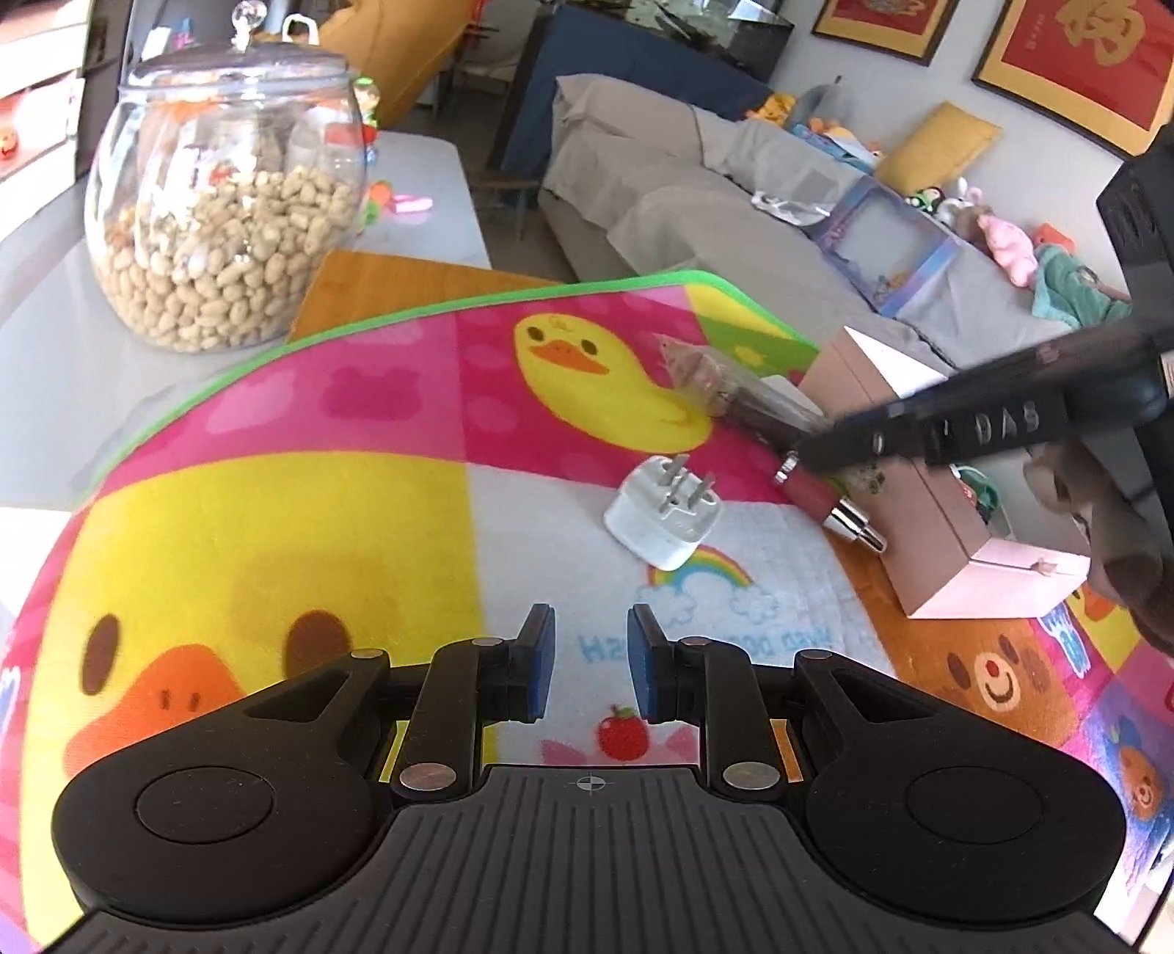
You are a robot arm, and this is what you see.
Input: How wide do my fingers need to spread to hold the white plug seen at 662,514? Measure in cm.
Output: 3.9 cm
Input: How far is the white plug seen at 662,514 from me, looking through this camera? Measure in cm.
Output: 21.3 cm
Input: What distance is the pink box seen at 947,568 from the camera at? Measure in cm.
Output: 23.6 cm
